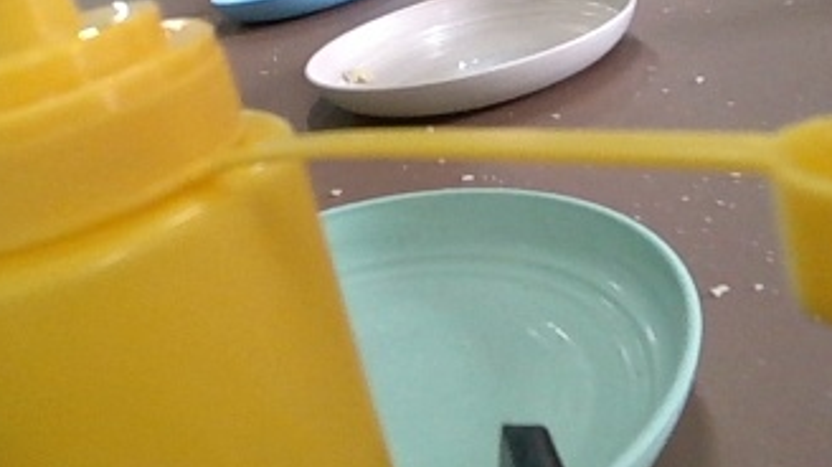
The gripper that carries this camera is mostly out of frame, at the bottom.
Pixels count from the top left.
(1) In this camera frame, is the bottle at 123,333 above or below where the gripper is pointing, i.e. should it move up or down?
Solution: Up
(2) left or right of the jaws: the bottle at 123,333
Solution: Left
(3) How much approach distance remains between the fingertips and the mint plate at 528,333?
Solution: 132 mm
(4) For alignment with the mint plate at 528,333, what lateral step should the arm take?
Solution: Right: 64 mm
